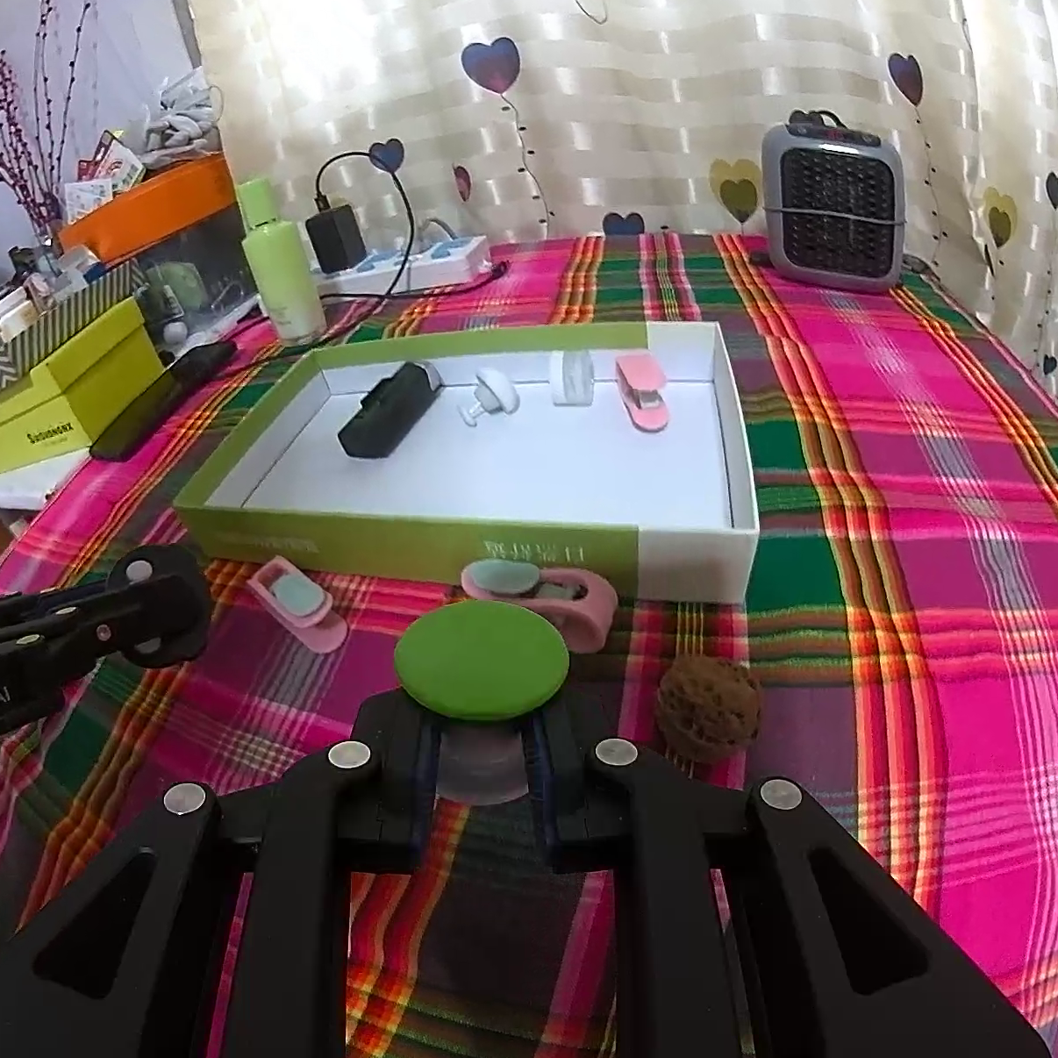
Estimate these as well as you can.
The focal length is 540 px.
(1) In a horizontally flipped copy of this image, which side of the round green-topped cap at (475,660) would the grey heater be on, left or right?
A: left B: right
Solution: A
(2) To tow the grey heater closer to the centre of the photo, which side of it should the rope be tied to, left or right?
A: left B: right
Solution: A
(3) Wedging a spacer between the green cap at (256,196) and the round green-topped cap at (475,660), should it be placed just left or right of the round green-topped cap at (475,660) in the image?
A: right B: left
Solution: B
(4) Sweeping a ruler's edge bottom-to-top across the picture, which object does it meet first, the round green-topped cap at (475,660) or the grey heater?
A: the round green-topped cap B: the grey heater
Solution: A
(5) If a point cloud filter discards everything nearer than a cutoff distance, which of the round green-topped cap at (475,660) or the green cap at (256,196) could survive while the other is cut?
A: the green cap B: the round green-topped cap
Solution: A
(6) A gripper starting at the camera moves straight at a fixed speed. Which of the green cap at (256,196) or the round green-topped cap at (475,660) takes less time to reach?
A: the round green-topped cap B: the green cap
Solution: A
